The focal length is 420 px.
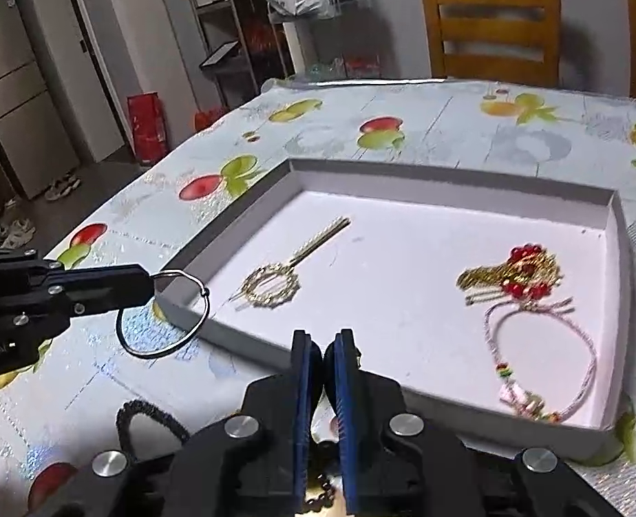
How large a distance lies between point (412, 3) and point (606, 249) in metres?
1.225

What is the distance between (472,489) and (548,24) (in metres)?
1.176

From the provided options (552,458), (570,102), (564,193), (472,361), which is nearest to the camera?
(552,458)

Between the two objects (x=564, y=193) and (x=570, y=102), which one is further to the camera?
(x=570, y=102)

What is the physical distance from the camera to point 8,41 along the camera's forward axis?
2348 mm

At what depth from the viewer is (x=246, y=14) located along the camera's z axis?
226.1cm

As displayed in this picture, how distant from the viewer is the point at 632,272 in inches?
9.40

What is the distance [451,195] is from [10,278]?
0.311 m

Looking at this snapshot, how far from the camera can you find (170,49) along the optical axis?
2.249 metres

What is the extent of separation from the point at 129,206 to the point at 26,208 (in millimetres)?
3076

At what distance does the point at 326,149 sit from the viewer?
0.481m

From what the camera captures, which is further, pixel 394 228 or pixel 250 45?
pixel 250 45

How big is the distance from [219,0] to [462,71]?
1825mm

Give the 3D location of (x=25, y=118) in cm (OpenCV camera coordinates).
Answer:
(-235.9, -109.9, 268.5)

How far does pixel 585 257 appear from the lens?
0.256 meters

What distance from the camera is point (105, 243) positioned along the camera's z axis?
0.430 meters

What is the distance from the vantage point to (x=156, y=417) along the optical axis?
23.8 centimetres

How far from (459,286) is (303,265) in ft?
0.389

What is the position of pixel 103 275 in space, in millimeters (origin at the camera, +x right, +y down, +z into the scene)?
(-100, 9, 179)

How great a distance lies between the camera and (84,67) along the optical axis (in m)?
2.825

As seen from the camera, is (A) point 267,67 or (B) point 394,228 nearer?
(B) point 394,228

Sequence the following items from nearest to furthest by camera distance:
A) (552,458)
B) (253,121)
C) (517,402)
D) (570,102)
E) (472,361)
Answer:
(552,458) < (517,402) < (472,361) < (570,102) < (253,121)

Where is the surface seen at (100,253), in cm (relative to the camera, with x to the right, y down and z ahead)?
(-23.6, -0.4, 41.7)
